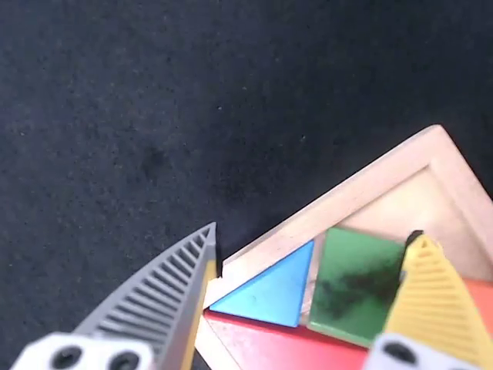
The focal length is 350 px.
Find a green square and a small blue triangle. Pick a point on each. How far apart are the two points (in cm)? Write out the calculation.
Green square: pixel (354, 281), depth ≈ 12.7 cm
Small blue triangle: pixel (270, 287), depth ≈ 13.2 cm
Difference across the image ≈ 3.0 cm
Depth difference = 13.2 - 12.7 = 0.5 cm
Total distance = √(difference across the image² + depth difference²) = √(3.0² + 0.5²) = 3.0 cm
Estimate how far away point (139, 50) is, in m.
0.12
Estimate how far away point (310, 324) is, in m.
0.13
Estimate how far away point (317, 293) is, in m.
0.13
